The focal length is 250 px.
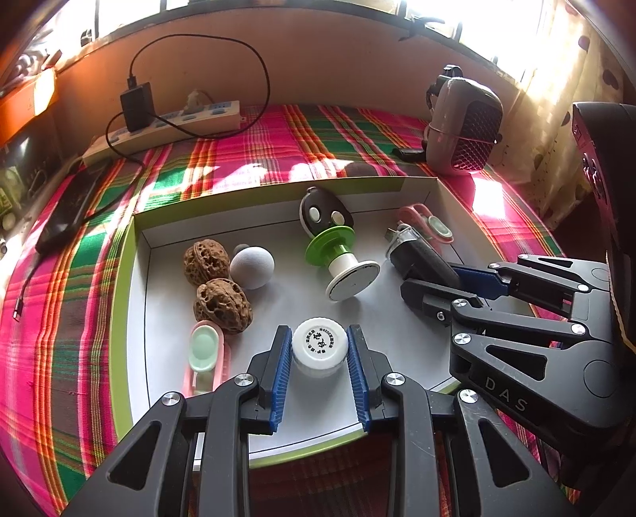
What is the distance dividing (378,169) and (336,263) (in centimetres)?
16.1

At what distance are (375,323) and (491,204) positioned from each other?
0.255m

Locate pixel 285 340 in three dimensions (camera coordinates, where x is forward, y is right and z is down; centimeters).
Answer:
(10.7, -1.5, 3.2)

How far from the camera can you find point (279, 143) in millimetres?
261

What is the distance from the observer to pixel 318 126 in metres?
0.309

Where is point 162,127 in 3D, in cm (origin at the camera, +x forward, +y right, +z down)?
(23.7, -20.7, -19.0)

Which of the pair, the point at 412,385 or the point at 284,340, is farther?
the point at 284,340

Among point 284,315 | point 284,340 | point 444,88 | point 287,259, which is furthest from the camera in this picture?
point 444,88

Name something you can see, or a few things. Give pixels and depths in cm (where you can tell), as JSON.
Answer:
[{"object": "white tray", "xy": [139, 302], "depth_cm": 11.8}, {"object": "cloth", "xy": [80, 318]}, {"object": "white cap", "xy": [319, 350], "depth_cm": 10.9}]

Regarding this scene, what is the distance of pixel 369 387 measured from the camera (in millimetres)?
74

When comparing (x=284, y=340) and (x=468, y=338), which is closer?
(x=468, y=338)

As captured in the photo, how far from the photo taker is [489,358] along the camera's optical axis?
7.0 centimetres

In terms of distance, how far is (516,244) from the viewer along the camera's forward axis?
21.5 cm

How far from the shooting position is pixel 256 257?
0.427 ft

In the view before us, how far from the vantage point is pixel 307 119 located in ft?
1.067

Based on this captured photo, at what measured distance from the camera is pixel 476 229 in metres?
0.160

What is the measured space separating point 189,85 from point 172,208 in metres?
0.338

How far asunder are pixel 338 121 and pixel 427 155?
0.155 metres
